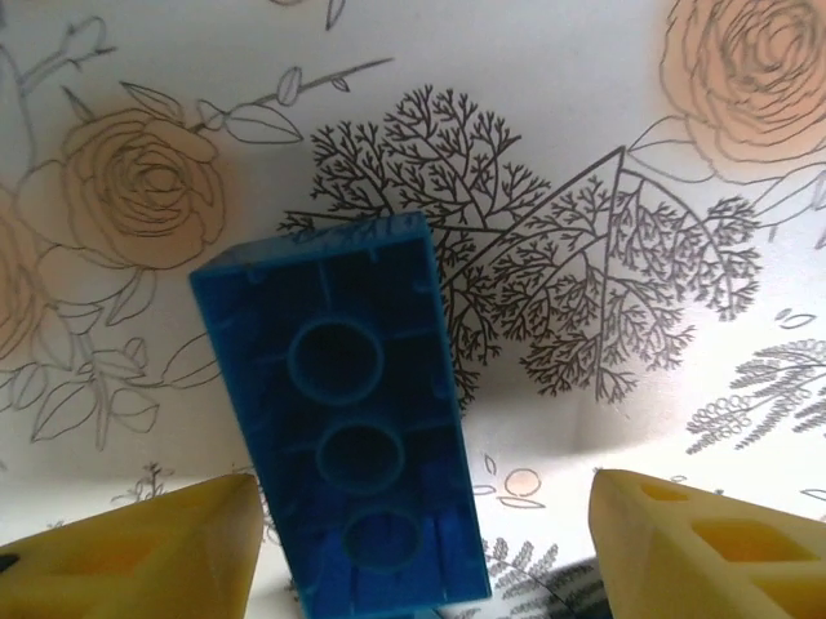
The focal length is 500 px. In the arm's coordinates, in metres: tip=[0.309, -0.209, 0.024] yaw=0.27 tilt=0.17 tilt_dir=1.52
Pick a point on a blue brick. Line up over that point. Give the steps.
Blue brick: at (342, 427)
Where the gripper would land: (427, 494)
Gap right in the image ≈ -0.013 m
Gap up in the image ≈ 0.022 m
Image right, in the arm's axes = (cos(yaw), sin(yaw)) = (cos(0.27), sin(0.27)) = (0.964, 0.267)
Image up, in the arm's axes = (-sin(yaw), cos(yaw)) = (-0.267, 0.964)
Move = gap right × image right + gap up × image up = -0.013 × (0.964, 0.267) + 0.022 × (-0.267, 0.964) = (-0.018, 0.018) m
New position = tip + move = (0.309, -0.209) + (-0.018, 0.018) = (0.291, -0.191) m
Distance to move = √((-0.018)² + 0.018²) = 0.025 m
Lined up already (within 0.02 m)? 0.025 ≥ 0.02, so no
